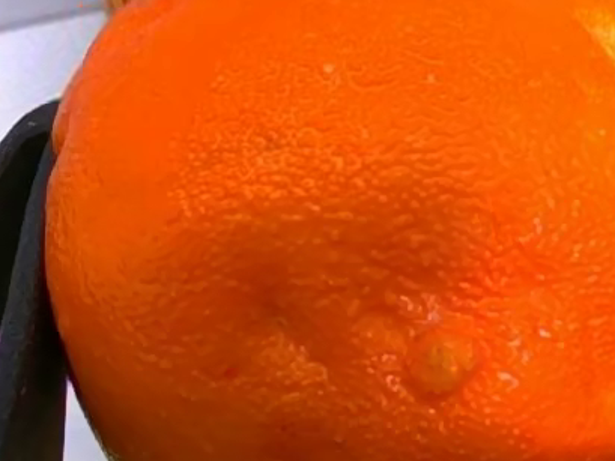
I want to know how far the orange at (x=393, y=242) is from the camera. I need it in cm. roughly 7.6 cm
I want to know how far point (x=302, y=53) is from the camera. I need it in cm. roughly 8.0 cm
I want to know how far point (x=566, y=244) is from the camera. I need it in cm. roughly 7.8 cm
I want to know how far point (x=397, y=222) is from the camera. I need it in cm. roughly 7.6 cm
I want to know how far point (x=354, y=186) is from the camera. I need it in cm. roughly 7.6 cm
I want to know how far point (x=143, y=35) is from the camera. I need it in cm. roughly 8.8 cm
